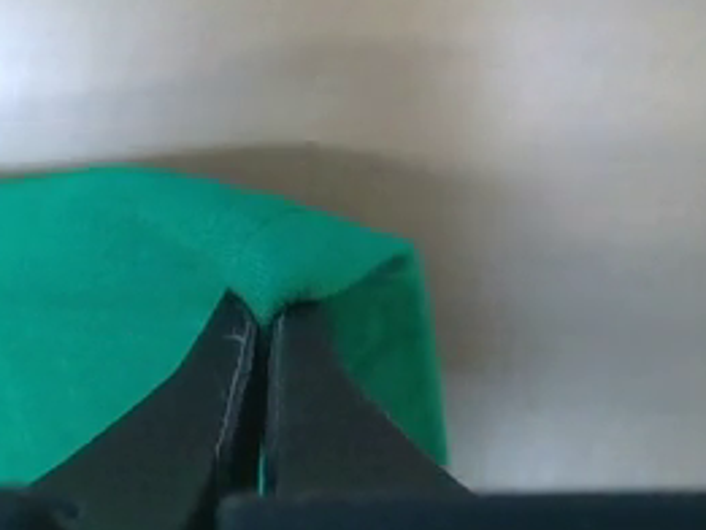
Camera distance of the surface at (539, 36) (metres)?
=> 0.176 metres
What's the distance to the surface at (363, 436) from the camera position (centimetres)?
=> 9.3 centimetres
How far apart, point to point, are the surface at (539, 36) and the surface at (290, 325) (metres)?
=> 0.077 metres
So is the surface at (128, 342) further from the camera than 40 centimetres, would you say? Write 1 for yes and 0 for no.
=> 0
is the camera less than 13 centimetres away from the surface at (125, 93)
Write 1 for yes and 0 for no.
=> 0
